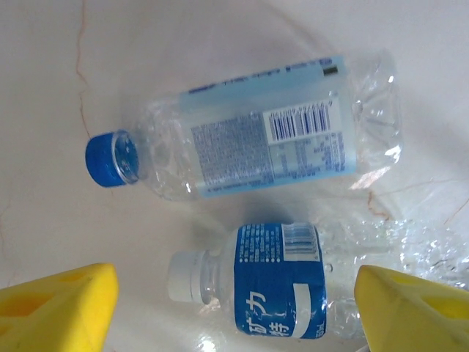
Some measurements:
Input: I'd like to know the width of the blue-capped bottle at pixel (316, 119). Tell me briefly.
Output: 52 millimetres or so.
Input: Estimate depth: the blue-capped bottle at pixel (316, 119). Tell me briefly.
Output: Approximately 124 millimetres.
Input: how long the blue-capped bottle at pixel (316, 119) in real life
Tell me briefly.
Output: I make the blue-capped bottle at pixel (316, 119) about 183 millimetres.
